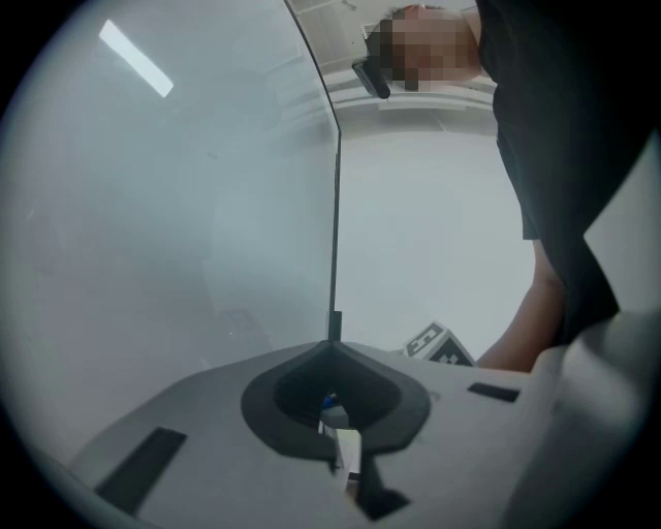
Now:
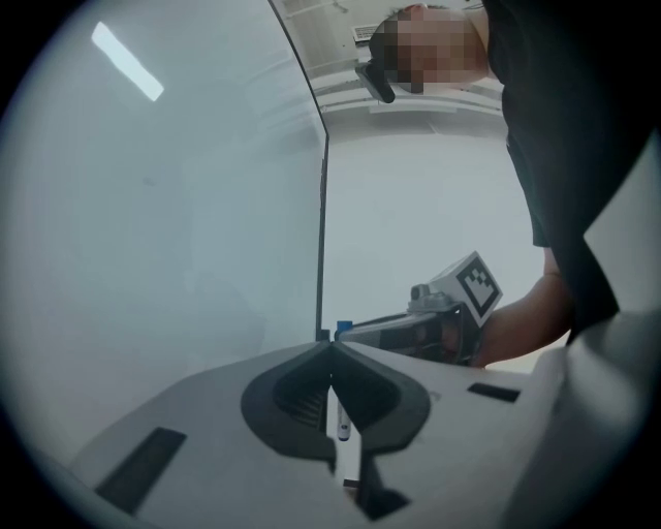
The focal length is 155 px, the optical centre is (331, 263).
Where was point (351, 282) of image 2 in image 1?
[359, 276]
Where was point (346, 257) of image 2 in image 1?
[354, 252]
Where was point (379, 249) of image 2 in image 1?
[387, 245]
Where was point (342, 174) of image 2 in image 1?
[352, 170]
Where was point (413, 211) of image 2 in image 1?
[422, 208]
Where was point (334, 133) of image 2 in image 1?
[345, 129]
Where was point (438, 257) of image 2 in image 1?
[445, 255]
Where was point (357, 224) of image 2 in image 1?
[366, 220]
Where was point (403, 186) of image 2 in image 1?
[412, 184]
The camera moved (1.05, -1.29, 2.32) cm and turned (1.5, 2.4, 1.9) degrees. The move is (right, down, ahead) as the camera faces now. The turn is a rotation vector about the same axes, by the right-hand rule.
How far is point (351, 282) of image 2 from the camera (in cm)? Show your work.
Match in image 1: (359, 276)
Lens distortion: small
With the camera's turn undone = (359, 276) rotated by (-1.5, -2.4, -1.9) degrees = (353, 279)
Parallax in y = 279 - 282 = -3 px, too small to triangulate
Depth: about 87.0 cm
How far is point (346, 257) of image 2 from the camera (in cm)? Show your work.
Match in image 1: (354, 252)
Lens distortion: small
With the camera's turn undone = (354, 252) rotated by (-1.5, -2.4, -1.9) degrees = (347, 255)
Parallax in y = 255 - 257 = -2 px, too small to triangulate
Depth: about 92.5 cm
